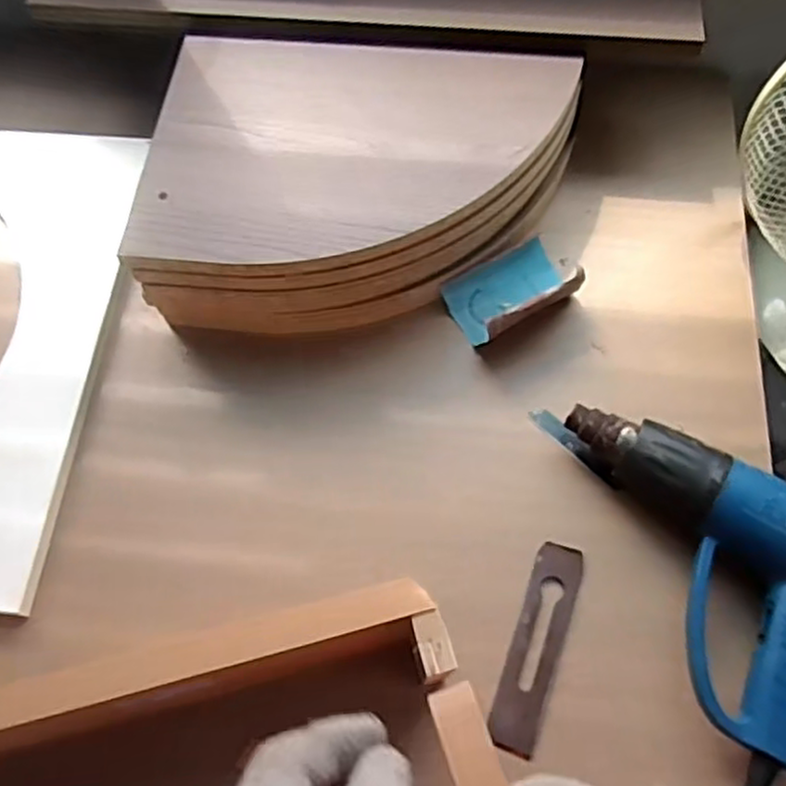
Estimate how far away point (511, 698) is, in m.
0.554
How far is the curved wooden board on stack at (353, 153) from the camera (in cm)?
62.7
